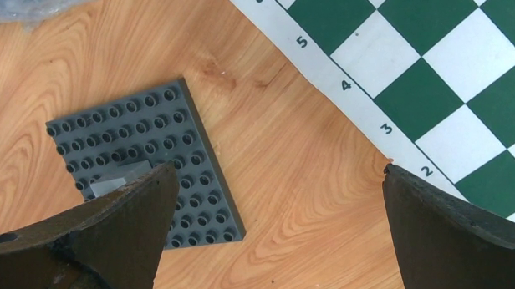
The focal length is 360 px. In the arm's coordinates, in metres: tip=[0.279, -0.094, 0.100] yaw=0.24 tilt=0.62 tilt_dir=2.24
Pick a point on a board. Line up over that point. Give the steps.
Board: at (452, 25)
Spot straight below the gripper: (319, 112)
Error right in the image ≈ 0.070 m
Error up in the image ≈ 0.056 m
Image right, in the arm's axes = (cos(yaw), sin(yaw)) = (cos(0.24), sin(0.24)) = (0.971, 0.238)
Image up, in the arm's axes = (-sin(yaw), cos(yaw)) = (-0.238, 0.971)
Move = error right * image right + error up * image up = 0.070 * (0.971, 0.238) + 0.056 * (-0.238, 0.971) = (0.055, 0.071) m
Target = tip + move = (0.279, -0.094) + (0.055, 0.071) = (0.334, -0.023) m
Length of the move = sqrt(0.055^2 + 0.071^2) = 0.090 m
Lined up already (within 0.02 m)? 0.090 >= 0.02, so no
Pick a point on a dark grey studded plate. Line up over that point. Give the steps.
Dark grey studded plate: at (145, 127)
Spot straight below the gripper: (319, 112)
Error right in the image ≈ -0.119 m
Error up in the image ≈ -0.018 m
Image right, in the arm's axes = (cos(yaw), sin(yaw)) = (cos(0.24), sin(0.24)) = (0.971, 0.238)
Image up, in the arm's axes = (-sin(yaw), cos(yaw)) = (-0.238, 0.971)
Move = error right * image right + error up * image up = -0.119 * (0.971, 0.238) + (-0.018) * (-0.238, 0.971) = (-0.111, -0.046) m
Target = tip + move = (0.279, -0.094) + (-0.111, -0.046) = (0.168, -0.140) m
Length of the move = sqrt((-0.111)^2 + (-0.046)^2) = 0.120 m
Lined up already (within 0.02 m)? 0.120 >= 0.02, so no
